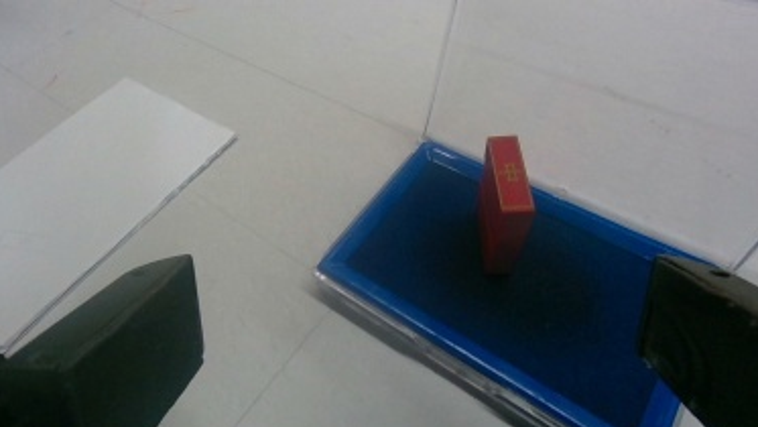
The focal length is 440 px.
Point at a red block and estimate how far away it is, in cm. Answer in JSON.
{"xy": [504, 206], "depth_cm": 13.5}
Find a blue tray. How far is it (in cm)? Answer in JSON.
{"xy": [537, 328], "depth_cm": 15.9}
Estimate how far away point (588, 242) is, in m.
0.175
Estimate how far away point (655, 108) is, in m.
0.228
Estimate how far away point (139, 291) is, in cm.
7.4
